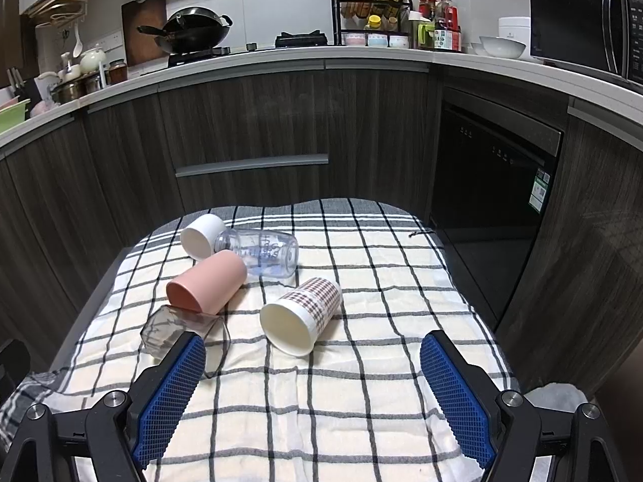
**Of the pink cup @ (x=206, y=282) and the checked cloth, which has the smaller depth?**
the checked cloth

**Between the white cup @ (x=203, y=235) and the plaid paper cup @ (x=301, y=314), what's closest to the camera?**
the plaid paper cup

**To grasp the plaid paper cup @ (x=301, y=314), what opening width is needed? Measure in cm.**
6 centimeters

